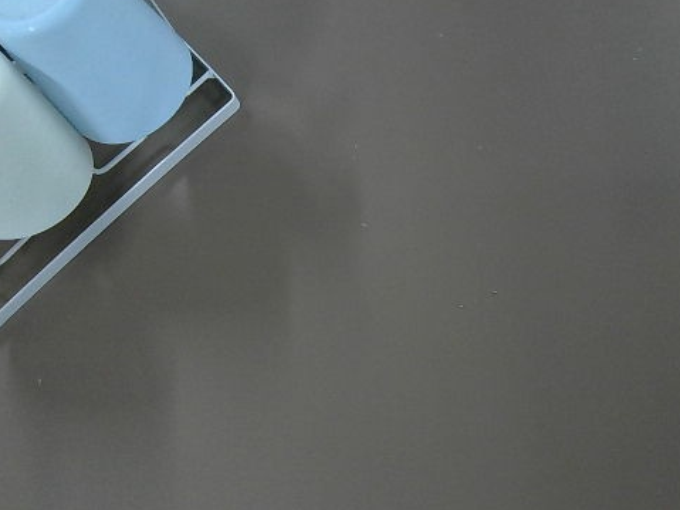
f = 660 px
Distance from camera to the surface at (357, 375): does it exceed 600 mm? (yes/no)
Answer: no
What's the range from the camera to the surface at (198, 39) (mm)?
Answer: Its depth is about 452 mm.
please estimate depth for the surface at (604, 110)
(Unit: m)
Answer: 0.413 m or so.
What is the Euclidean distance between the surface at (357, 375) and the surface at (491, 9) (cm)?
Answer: Straight line: 25.6 cm.
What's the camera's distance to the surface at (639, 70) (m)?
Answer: It's roughly 0.415 m from the lens.
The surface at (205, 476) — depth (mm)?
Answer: It's 398 mm away.
